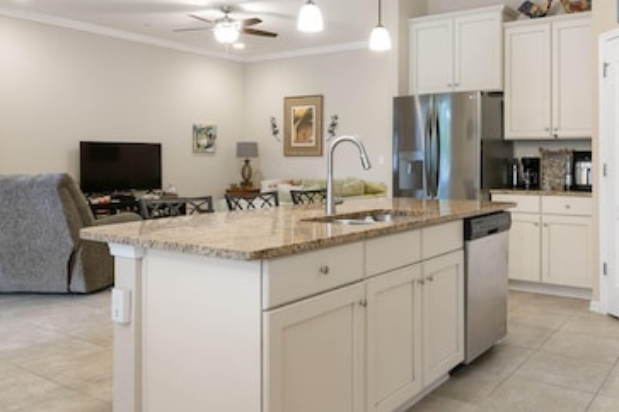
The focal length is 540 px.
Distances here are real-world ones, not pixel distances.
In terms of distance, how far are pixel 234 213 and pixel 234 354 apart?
101 cm

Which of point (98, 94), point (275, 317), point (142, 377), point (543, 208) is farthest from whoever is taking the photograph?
point (98, 94)

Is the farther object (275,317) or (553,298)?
(553,298)

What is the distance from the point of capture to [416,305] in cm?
246

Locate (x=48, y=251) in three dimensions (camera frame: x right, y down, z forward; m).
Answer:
(-2.08, 0.35, 4.81)

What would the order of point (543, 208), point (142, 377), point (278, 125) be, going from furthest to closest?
1. point (278, 125)
2. point (543, 208)
3. point (142, 377)

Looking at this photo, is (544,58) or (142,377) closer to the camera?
(142,377)

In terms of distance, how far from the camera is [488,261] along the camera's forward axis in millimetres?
3030

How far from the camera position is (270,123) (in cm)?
918

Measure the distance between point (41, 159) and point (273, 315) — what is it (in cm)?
626

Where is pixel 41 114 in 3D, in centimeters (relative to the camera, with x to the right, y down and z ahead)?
(-321, -114, 709)

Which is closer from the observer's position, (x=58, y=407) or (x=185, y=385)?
(x=185, y=385)

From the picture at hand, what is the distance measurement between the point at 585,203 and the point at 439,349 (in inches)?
89.1

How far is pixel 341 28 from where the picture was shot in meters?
7.29

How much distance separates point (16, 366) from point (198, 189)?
5.59m

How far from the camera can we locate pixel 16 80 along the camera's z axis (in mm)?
6875

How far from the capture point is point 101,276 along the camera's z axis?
5039 millimetres

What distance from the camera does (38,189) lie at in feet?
15.1

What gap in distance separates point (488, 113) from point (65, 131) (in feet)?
17.6

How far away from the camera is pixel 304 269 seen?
73.4 inches

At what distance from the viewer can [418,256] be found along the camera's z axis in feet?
8.09

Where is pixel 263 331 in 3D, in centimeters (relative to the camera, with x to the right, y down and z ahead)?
(-13, 38, 174)

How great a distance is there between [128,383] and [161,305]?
330 millimetres
